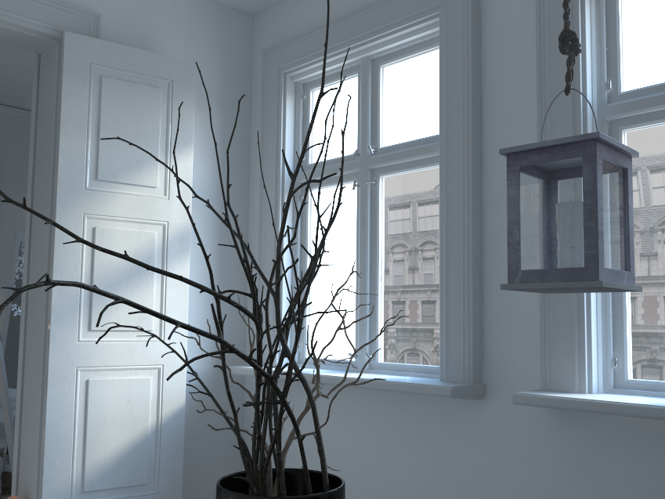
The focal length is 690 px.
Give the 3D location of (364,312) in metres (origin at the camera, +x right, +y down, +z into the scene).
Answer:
(0.16, 0.30, 3.37)

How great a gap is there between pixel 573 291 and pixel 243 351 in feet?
8.71

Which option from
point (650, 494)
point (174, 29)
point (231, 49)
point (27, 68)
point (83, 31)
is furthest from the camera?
point (27, 68)

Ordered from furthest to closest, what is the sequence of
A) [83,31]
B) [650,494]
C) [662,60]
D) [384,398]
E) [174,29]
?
[174,29] > [83,31] > [384,398] > [662,60] > [650,494]

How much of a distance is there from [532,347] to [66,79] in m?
2.42

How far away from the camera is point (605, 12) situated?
263cm

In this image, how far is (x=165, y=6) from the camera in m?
3.77

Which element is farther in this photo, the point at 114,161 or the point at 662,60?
the point at 114,161

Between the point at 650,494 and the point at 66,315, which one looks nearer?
the point at 650,494

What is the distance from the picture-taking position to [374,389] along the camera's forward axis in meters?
2.94

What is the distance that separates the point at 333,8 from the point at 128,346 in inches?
79.7

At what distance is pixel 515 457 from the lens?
2688 millimetres

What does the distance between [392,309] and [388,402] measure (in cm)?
44

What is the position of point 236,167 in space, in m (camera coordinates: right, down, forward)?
(-0.55, -0.48, 4.03)

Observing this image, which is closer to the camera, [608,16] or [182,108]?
[608,16]

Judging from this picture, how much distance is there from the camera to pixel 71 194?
326 cm

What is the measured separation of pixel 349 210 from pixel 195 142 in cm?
97

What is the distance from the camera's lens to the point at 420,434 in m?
3.03

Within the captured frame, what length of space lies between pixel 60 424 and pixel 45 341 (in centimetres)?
38

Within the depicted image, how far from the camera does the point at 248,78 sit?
163 inches

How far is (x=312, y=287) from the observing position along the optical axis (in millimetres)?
3731

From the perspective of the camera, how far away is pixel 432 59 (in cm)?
326

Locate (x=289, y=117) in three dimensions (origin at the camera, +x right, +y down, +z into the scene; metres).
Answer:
(-0.24, -0.72, 3.84)
